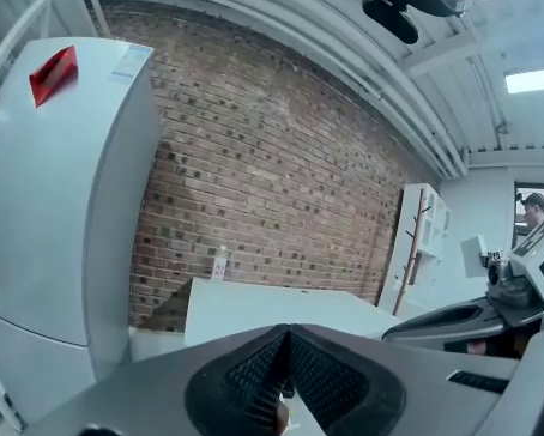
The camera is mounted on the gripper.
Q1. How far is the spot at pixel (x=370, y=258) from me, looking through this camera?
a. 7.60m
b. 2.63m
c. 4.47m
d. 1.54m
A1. d. 1.54m

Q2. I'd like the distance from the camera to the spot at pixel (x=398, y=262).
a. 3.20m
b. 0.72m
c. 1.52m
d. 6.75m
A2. c. 1.52m

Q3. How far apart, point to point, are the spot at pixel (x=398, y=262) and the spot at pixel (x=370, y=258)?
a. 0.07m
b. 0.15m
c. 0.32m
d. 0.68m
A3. c. 0.32m

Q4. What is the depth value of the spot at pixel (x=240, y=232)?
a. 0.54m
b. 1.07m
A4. b. 1.07m

